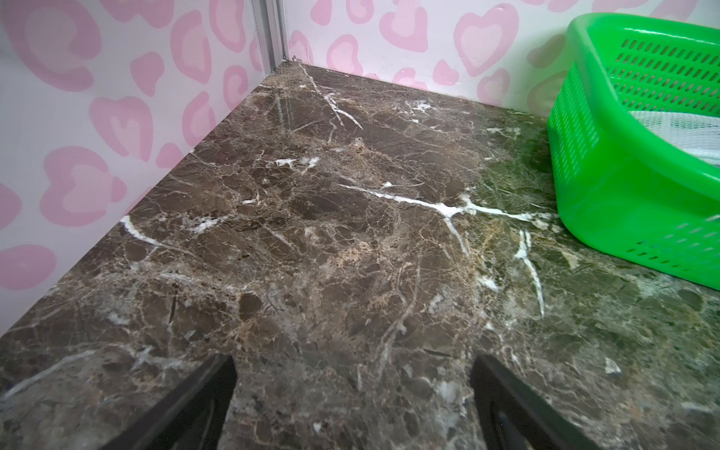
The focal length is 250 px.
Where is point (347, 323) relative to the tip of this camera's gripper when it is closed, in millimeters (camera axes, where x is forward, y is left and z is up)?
(72, 3, -11)

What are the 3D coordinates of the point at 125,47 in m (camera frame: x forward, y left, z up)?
(0.225, 0.202, 0.149)

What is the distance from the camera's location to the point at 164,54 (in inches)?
10.18

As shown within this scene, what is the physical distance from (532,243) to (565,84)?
0.172m

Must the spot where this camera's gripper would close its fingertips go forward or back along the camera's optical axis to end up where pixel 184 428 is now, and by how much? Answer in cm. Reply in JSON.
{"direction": "back", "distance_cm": 2.8}

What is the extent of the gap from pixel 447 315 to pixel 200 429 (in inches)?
5.81

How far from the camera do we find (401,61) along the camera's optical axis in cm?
35.8

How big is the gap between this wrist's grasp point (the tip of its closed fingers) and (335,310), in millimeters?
77

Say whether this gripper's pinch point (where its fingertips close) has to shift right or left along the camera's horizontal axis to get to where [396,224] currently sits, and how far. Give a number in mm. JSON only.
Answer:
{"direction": "right", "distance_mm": 38}

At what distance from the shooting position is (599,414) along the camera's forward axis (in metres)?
0.144

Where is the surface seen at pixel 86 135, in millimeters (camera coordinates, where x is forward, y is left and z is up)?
(212, 224, 71)

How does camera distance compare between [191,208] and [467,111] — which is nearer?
[191,208]

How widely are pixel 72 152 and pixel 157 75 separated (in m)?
0.105

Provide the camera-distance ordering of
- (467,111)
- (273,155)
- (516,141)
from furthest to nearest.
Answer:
(467,111), (516,141), (273,155)

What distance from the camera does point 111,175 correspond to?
23.7 centimetres

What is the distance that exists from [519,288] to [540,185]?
118 mm

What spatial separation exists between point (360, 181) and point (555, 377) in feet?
0.633

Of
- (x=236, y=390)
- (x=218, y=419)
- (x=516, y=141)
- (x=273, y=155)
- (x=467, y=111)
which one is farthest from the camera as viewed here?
(x=467, y=111)

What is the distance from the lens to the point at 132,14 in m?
0.224

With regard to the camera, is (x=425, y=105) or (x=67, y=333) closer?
(x=67, y=333)

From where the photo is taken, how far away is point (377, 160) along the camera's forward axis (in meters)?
0.258

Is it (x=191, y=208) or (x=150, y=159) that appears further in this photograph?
(x=150, y=159)

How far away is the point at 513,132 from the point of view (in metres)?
0.294

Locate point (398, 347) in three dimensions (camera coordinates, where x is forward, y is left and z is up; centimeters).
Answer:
(16.0, -3.0, -7.3)

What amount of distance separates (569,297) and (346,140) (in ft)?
0.763

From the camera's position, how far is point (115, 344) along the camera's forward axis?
0.155 meters

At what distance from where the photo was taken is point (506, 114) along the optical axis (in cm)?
31.6
